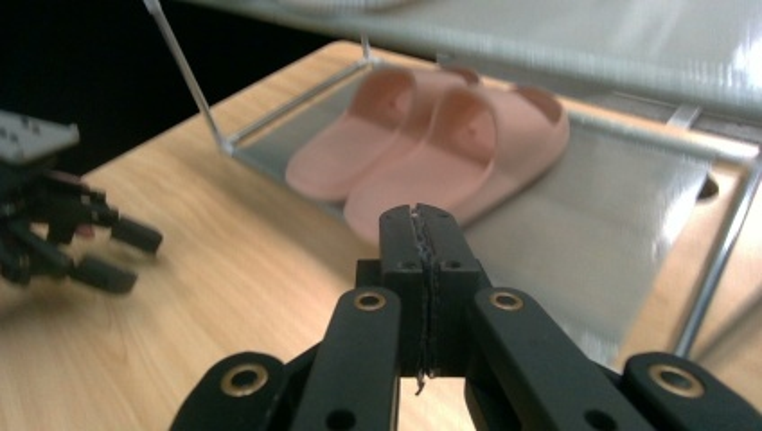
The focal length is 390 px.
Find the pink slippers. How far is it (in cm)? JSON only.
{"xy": [432, 149], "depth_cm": 37.0}
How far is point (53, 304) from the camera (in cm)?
34.7
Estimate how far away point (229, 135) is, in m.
0.51
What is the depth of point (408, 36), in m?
0.18
